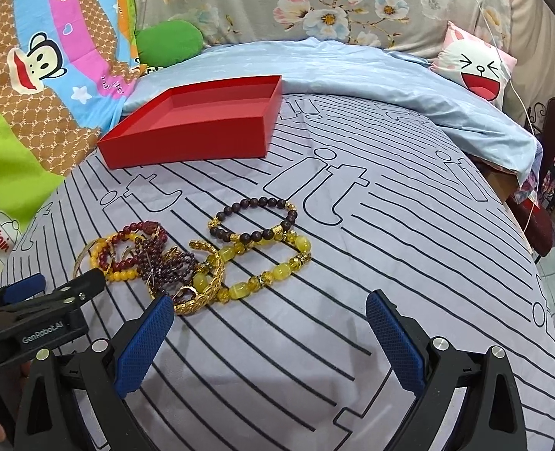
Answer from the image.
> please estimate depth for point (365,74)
Approximately 472 millimeters.
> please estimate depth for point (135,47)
Approximately 664 millimeters.
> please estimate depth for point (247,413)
Approximately 99 millimeters.
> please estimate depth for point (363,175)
Approximately 232 millimeters.
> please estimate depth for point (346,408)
Approximately 97 millimeters.
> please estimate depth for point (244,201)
Approximately 205 millimeters.
